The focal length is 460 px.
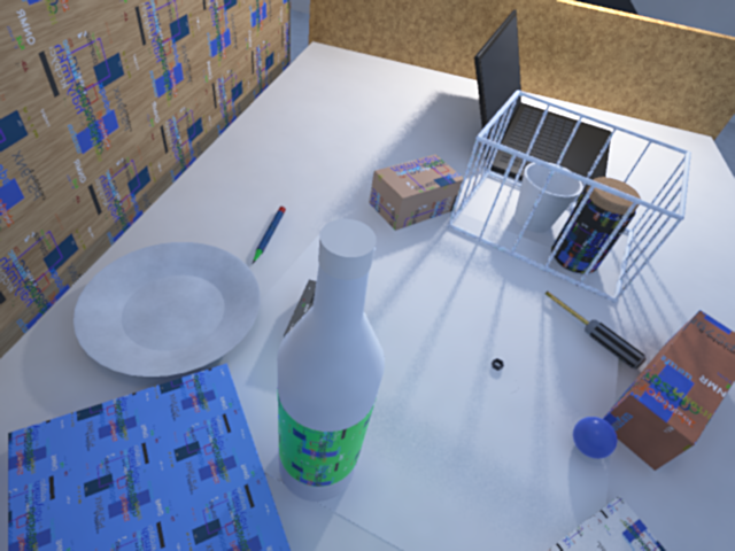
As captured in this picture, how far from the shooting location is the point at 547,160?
0.906 metres

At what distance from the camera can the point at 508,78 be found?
943mm

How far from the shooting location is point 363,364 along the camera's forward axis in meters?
0.298

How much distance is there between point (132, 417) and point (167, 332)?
0.116 meters

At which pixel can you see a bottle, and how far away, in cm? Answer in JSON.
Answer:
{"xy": [330, 370], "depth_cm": 28.9}

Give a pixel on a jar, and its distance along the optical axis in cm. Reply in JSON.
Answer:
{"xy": [594, 226], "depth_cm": 64.1}

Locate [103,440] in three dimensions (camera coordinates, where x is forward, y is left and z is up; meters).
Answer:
(0.425, 0.242, -0.152)

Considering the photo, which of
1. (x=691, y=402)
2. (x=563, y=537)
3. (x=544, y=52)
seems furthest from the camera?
(x=544, y=52)

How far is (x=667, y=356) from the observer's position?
525 millimetres

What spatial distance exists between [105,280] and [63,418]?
0.591 feet

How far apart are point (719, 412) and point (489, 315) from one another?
29.5 centimetres

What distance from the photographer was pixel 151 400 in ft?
1.501

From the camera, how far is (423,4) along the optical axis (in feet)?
3.507

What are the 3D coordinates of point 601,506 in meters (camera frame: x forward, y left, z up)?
(0.467, -0.236, -0.234)

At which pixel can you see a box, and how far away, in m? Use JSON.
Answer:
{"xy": [677, 392], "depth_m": 0.492}

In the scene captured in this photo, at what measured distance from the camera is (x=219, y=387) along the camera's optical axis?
47.6 cm

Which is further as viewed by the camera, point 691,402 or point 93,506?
point 691,402

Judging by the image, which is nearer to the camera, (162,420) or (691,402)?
(162,420)

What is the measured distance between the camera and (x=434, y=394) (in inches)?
20.87

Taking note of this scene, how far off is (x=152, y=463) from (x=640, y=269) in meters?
0.623
